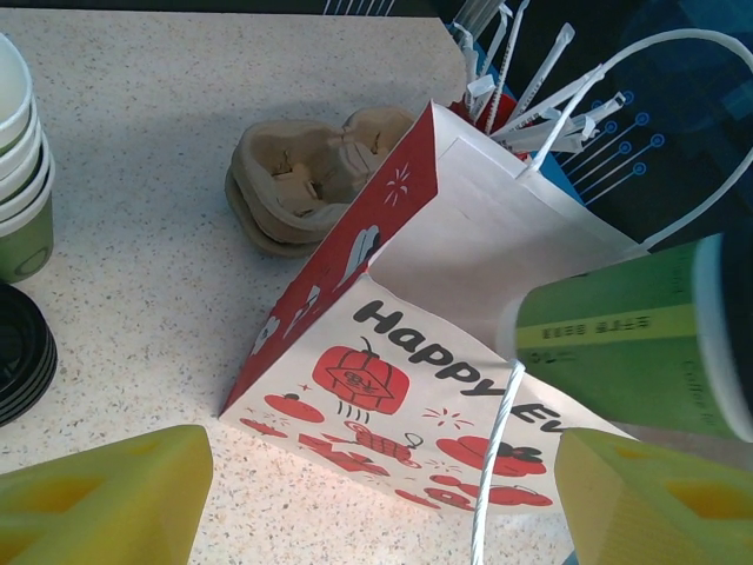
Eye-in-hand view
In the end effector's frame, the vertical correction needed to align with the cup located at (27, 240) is 0.03 m down.
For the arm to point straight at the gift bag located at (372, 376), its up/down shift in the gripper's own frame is 0.06 m down.
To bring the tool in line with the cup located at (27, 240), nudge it left.
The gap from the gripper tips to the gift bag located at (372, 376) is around 0.11 m.
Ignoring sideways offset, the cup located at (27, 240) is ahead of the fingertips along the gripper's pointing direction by 0.20 m.
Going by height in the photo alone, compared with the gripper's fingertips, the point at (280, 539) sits lower.
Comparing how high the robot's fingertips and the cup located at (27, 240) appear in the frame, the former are lower.
